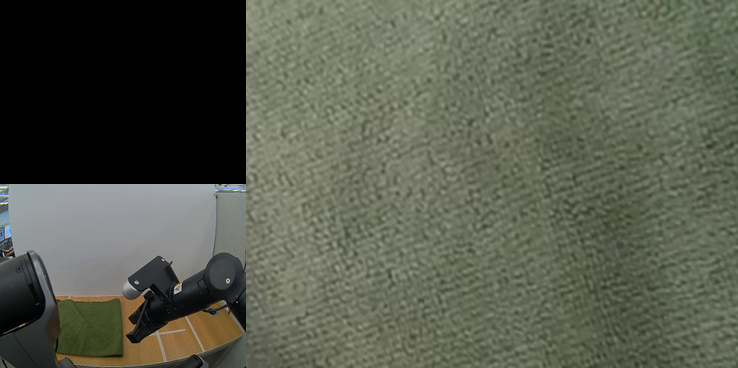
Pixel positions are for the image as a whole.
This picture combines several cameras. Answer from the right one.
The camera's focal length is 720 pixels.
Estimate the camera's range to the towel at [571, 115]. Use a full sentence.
From the viewpoint of this photo, the towel at [571, 115] is 17.3 cm away.
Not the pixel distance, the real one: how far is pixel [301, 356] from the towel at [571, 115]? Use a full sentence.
A string stretched from pixel [301, 356] to the towel at [571, 115] would measure 8.9 cm.
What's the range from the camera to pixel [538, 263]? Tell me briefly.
The z-distance from the camera to pixel [538, 263] is 17.1 cm.
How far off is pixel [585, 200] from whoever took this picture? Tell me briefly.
The distance from the camera to pixel [585, 200] is 17.1 cm.
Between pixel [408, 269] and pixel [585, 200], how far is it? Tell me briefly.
Going straight from pixel [585, 200] to pixel [408, 269] covers 4.5 cm.
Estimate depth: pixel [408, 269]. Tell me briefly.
The distance between the lens and pixel [408, 269] is 17.4 cm.
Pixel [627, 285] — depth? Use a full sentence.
The estimated depth of pixel [627, 285] from the camera is 16.7 cm.
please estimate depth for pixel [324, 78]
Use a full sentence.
From the look of it, pixel [324, 78] is 18.5 cm from the camera.
